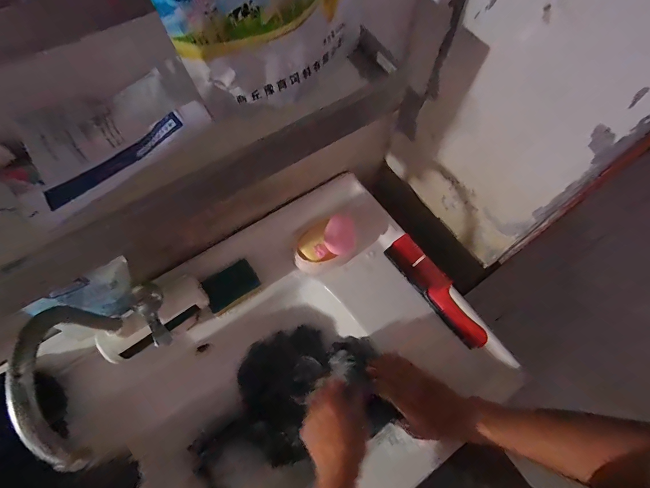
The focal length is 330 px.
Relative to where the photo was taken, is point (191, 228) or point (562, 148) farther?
point (191, 228)

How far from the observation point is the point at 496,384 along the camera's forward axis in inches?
19.51

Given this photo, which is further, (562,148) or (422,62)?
(422,62)

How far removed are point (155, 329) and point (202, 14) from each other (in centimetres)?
34.3

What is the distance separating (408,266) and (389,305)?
0.075m

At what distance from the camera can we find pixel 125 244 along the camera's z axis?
1.418 ft

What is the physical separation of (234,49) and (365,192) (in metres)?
0.399

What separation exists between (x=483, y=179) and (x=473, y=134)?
2.79 inches

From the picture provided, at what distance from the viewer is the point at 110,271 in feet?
1.403

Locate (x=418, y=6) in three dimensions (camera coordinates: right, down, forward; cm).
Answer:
(11.8, -29.8, 41.4)

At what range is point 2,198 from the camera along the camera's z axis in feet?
0.867

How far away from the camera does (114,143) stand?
10.96 inches

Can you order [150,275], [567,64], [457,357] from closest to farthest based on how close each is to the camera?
[567,64], [150,275], [457,357]

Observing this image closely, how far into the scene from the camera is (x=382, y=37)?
1.555ft

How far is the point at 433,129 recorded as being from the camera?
0.510m

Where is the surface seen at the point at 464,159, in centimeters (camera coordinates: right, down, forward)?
(21.1, -12.7, 49.7)

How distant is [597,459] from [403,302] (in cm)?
29.5

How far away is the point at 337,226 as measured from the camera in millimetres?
545

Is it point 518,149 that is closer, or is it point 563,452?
point 563,452

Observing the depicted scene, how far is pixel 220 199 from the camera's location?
0.513 m

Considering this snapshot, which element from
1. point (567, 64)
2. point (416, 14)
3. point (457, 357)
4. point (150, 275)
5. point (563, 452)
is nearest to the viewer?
point (567, 64)

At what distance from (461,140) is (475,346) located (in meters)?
0.319

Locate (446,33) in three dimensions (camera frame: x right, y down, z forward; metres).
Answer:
(0.149, -0.257, 0.402)
